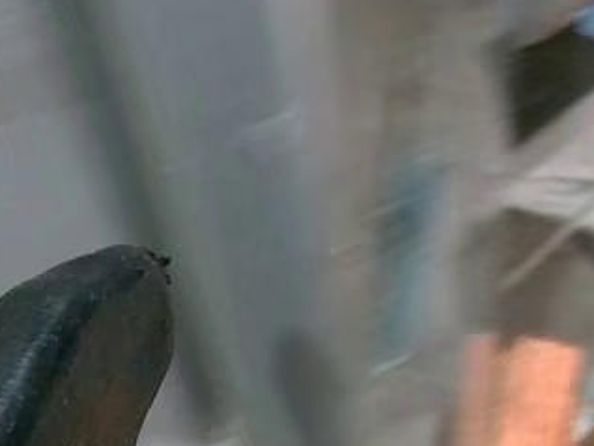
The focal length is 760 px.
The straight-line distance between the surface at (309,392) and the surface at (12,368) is 125 millimetres.
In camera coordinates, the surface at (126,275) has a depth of 89 millimetres.
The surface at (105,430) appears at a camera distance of 81 millimetres.
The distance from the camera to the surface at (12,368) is 68 millimetres.
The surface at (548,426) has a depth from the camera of 753 millimetres.
